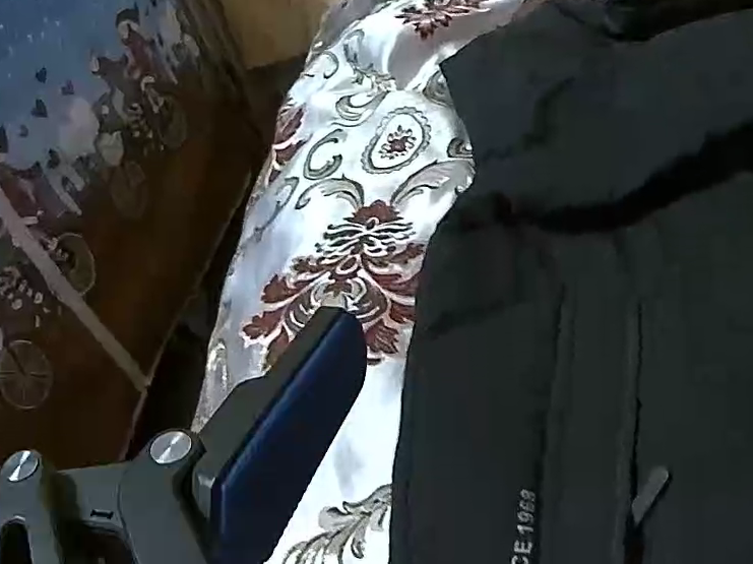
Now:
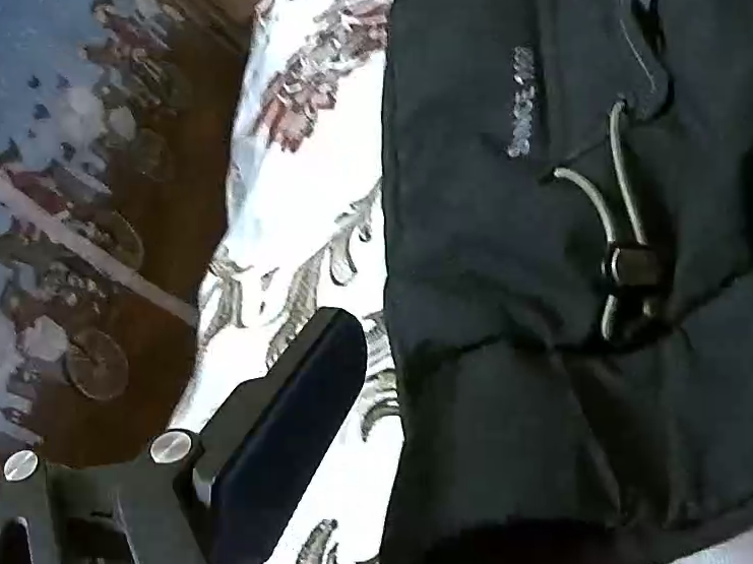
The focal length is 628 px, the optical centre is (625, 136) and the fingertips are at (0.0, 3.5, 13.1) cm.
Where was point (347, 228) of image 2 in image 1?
[342, 529]
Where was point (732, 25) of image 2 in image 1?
out of view
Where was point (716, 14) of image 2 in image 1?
out of view
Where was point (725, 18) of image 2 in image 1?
out of view
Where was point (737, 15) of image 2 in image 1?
out of view
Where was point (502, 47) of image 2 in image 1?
[510, 482]
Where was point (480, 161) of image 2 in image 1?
out of view
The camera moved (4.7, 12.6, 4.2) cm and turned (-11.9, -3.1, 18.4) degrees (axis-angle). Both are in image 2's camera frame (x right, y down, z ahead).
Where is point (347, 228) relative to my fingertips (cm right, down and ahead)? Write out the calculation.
Same point in image 1: (342, 529)
Lens distortion: too large to triangulate
Depth by eye ≈ 22.3 cm
Right of the camera ≈ -10.7 cm
Down from the camera ≈ 3.5 cm
Offset = (right, down, depth) - fingertips = (-10.7, 3.5, 22.3) - (0.0, 3.5, 13.1) = (-10.7, 0.0, 9.2) cm
Between the fingers? no
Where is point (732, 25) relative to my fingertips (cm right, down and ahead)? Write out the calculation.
Same point in image 1: out of view, so can't triangulate
Depth by eye ≈ 13.6 cm
Right of the camera = (x - centre x) * depth / focal length = (732 - 625) * 13.6 / 628 = 2.3 cm
Down from the camera = (y - centre y) * depth / focal length = (25 - 136) * 13.6 / 628 = -2.4 cm
Offset = (right, down, depth) - fingertips = (2.3, -2.4, 13.6) - (0.0, 3.5, 13.1) = (2.3, -5.9, 0.5) cm
Between the fingers? no
